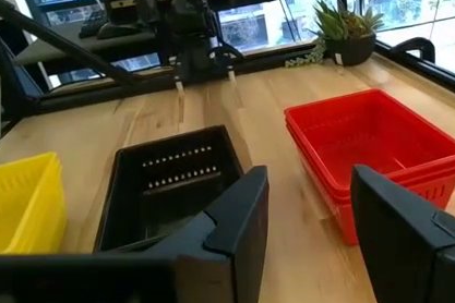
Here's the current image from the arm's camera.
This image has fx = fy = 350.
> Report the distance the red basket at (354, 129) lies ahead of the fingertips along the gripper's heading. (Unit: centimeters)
About 29.0 centimeters along the axis.
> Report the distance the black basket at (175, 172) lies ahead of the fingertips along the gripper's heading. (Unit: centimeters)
About 24.5 centimeters along the axis.
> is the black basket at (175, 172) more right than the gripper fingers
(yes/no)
No
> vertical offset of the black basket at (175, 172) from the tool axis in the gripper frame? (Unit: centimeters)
It's 13.4 centimeters down.
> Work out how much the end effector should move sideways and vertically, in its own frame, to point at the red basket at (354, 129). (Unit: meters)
It's 0.079 meters to the right and 0.100 meters down in the gripper's frame.
